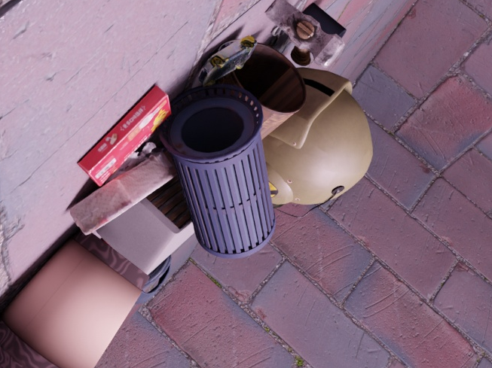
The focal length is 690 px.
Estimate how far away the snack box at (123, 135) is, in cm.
85.3
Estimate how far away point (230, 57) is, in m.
0.932
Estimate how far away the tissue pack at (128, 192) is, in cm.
96.8
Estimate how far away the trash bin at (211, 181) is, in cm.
99.4
